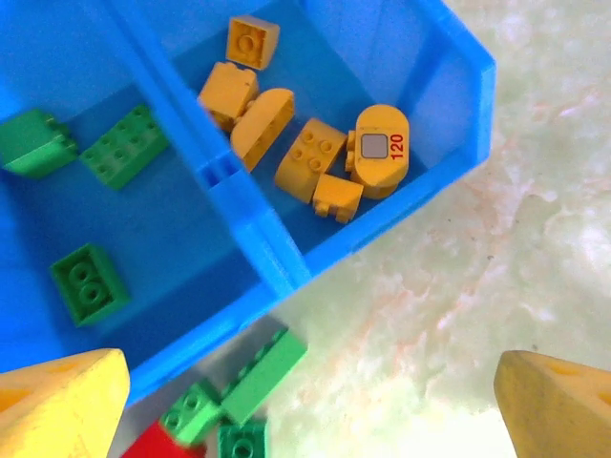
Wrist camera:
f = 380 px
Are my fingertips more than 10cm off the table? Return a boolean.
true

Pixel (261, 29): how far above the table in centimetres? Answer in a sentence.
Its height is 2.9cm.

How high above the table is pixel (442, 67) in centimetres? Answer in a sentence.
It's 9.5cm up.

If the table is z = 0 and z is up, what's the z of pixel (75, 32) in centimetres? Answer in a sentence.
Its height is 7.5cm.

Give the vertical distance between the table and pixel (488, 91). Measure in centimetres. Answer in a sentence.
It's 10.2cm up.

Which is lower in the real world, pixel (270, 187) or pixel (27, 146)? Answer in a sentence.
Pixel (270, 187) is lower.

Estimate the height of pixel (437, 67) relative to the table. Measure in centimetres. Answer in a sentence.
It's 9.2cm up.

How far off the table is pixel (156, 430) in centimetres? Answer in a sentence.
Its height is 3.1cm.

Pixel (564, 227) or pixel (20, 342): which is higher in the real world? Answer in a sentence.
It's pixel (20, 342).

